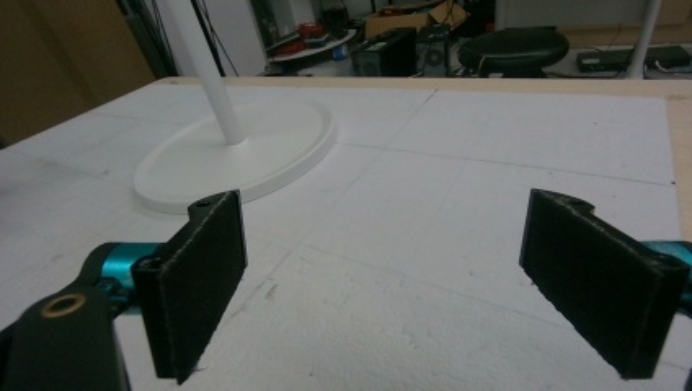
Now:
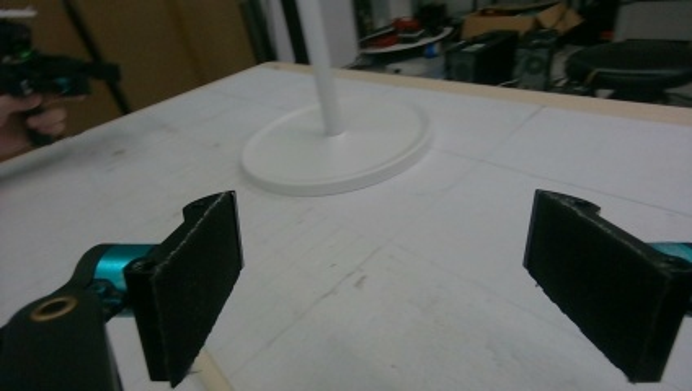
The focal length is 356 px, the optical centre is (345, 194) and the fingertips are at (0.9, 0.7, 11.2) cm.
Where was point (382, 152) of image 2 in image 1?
[286, 154]
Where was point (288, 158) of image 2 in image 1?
[186, 175]
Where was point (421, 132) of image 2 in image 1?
[324, 129]
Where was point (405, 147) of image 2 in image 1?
[308, 145]
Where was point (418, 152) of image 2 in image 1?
[322, 148]
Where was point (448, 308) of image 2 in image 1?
[362, 301]
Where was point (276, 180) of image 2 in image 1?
[174, 199]
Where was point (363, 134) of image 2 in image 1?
[265, 138]
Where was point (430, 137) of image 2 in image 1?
[333, 133]
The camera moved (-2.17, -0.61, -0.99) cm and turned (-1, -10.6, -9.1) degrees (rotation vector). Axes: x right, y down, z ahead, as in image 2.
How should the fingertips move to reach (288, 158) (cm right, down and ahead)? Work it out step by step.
Same point in image 1: (186, 175)
Lens distortion: small
Corrected for the turn = (186, 175) rotated by (1, 10.6, 9.1) degrees = (264, 152)
Shift in x = 264 - 288 = -24 px
Pixels from centre = 264 - 345 = -81 px
Depth = (focal length × move right - pixels from centre × move ahead) / shift = (356 × (-2.17) - (-81) × (-0.99)) / (-24) = (-772.52 - 80.19) / (-24) = -852.71 / (-24) = 35.5 cm
Right of the camera = (x - centre x) × depth / focal length = (288 - 345) × 35.5 / 356 = -5.7 cm
Down from the camera = (y - centre y) × depth / focal length = (158 - 194) × 35.5 / 356 = -3.6 cm
From the fingertips = (right, down, depth) - fingertips = (-5.7, -3.6, 35.5) - (0.9, 0.7, 11.2) = (-6.6, -4.3, 24.3) cm
Would closing now pinch that exact spot? no
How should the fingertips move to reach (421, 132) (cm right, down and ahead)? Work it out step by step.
Same point in image 1: (324, 129)
Lens distortion: small
Corrected for the turn = (324, 129) rotated by (1, 10.6, 9.1) degrees = (401, 125)
Shift in x = 401 - 421 = -20 px
Pixels from centre = 401 - 345 = 56 px
Depth = (focal length × move right - pixels from centre × move ahead) / shift = (356 × (-2.17) - 56 × (-0.99)) / (-20) = (-772.52 - (-55.44)) / (-20) = -717.08 / (-20) = 35.9 cm
Right of the camera = (x - centre x) × depth / focal length = (421 - 345) × 35.9 / 356 = 7.7 cm
Down from the camera = (y - centre y) × depth / focal length = (132 - 194) × 35.9 / 356 = -6.3 cm
From the fingertips = (right, down, depth) - fingertips = (7.7, -6.3, 35.9) - (0.9, 0.7, 11.2) = (6.8, -7.0, 24.7) cm
Would closing now pinch that exact spot? no
